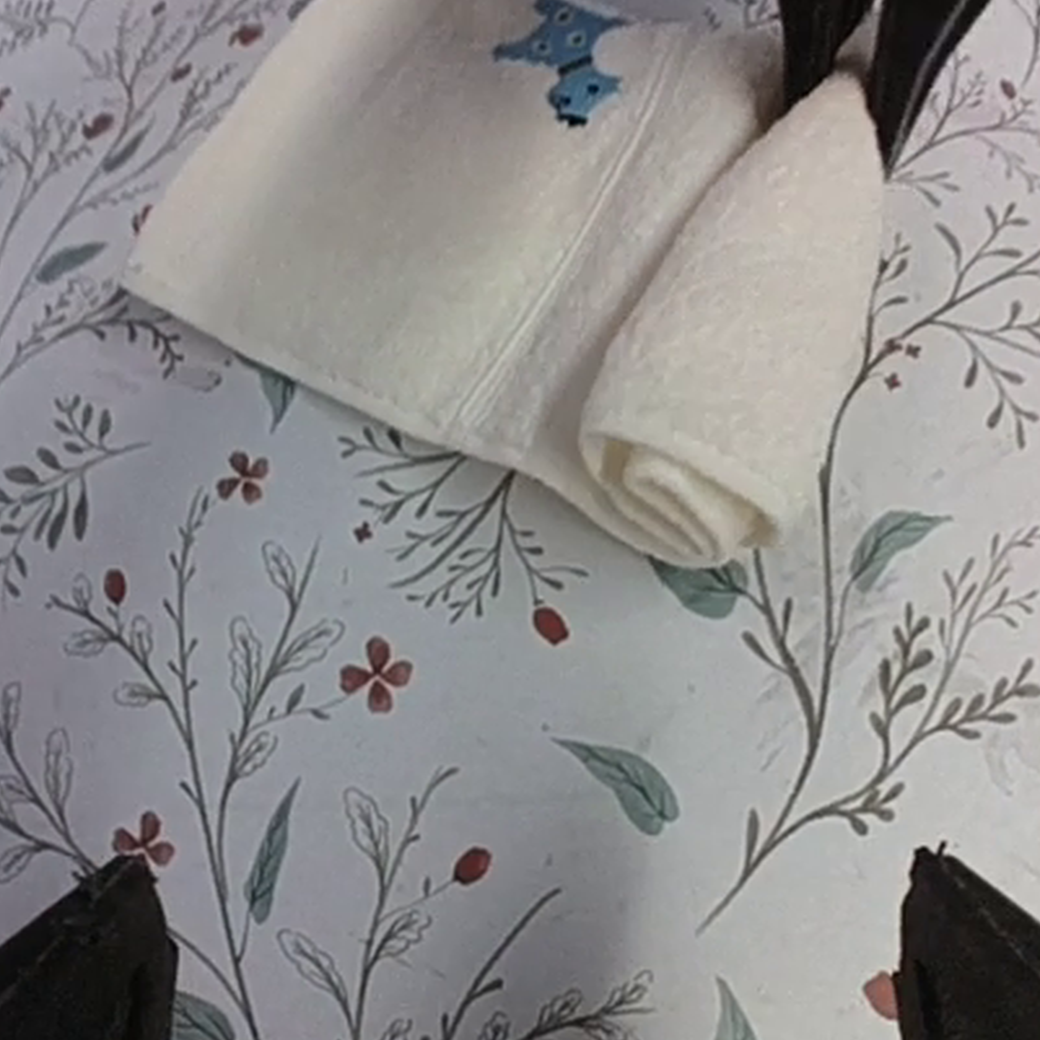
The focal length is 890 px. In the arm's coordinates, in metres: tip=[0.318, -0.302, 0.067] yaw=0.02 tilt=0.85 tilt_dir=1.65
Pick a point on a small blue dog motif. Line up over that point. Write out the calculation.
Small blue dog motif: at (566, 40)
Spot straight below the gripper: (557, 882)
Gap right in the image ≈ 0.004 m
Gap up in the image ≈ 0.202 m
Image right, in the arm's axes = (cos(yaw), sin(yaw)) = (cos(0.02), sin(0.02)) = (1.000, 0.020)
Image up, in the arm's axes = (-sin(yaw), cos(yaw)) = (-0.020, 1.000)
Move = gap right · image right + gap up · image up = 0.004 · (1.000, 0.020) + 0.202 · (-0.020, 1.000) = (0.000, 0.202) m
Target = tip + move = (0.318, -0.302) + (0.000, 0.202) = (0.318, -0.100) m
Length of the move = √(0.000² + 0.202²) = 0.202 m
Lined up before the move (within 0.02 m)? 0.202 ≥ 0.02, so no
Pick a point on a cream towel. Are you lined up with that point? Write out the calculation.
Cream towel: at (491, 208)
Spot straight below the gripper: (557, 882)
Gap right in the image ≈ -0.015 m
Gap up in the image ≈ 0.147 m
Image right, in the arm's axes = (cos(yaw), sin(yaw)) = (cos(0.02), sin(0.02)) = (1.000, 0.020)
Image up, in the arm's axes = (-sin(yaw), cos(yaw)) = (-0.020, 1.000)
Move = gap right · image right + gap up · image up = -0.015 · (1.000, 0.020) + 0.147 · (-0.020, 1.000) = (-0.018, 0.147) m
Target = tip + move = (0.318, -0.302) + (-0.018, 0.147) = (0.300, -0.155) m
Length of the move = √((-0.018)² + 0.147²) = 0.148 m
Lined up (within 0.02 m)? 0.148 ≥ 0.02, so no
